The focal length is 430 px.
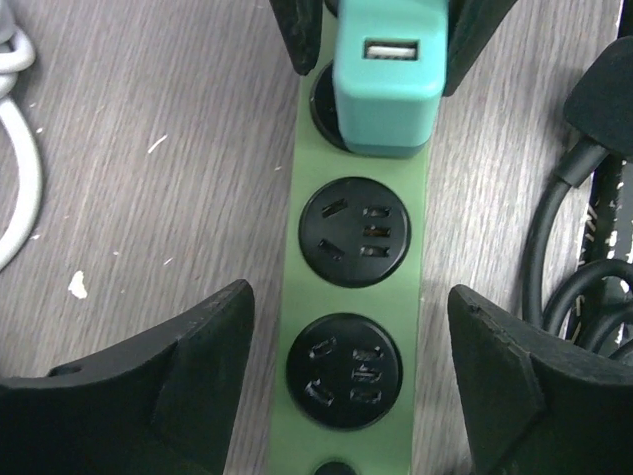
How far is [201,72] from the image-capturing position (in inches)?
7.32

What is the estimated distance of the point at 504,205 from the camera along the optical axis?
165 millimetres

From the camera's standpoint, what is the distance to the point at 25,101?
193 millimetres

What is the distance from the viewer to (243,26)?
187mm

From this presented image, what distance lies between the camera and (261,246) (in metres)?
0.17

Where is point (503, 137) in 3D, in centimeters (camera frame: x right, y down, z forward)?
(7.6, -4.0, 16.8)

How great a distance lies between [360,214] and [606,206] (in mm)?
103

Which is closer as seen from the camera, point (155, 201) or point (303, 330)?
point (303, 330)

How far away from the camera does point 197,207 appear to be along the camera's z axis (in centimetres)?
17.9

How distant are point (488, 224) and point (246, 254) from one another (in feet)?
0.32

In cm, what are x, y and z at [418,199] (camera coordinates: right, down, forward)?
(3.4, -1.3, 14.0)

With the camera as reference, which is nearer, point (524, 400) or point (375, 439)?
point (524, 400)

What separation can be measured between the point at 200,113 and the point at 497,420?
156mm

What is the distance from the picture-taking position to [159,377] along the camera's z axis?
82 millimetres

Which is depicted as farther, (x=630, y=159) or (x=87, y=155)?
(x=87, y=155)

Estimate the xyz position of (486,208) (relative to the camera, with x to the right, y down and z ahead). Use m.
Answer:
(0.067, -0.011, 0.165)

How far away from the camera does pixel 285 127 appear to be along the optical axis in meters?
0.18

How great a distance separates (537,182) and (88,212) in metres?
0.18

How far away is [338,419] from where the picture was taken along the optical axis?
133 millimetres

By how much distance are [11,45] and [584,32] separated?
23.6cm

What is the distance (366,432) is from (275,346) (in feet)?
0.17

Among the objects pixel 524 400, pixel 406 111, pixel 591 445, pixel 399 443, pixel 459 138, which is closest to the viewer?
pixel 591 445

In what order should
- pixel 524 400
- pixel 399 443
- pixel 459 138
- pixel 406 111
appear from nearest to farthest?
pixel 524 400, pixel 406 111, pixel 399 443, pixel 459 138
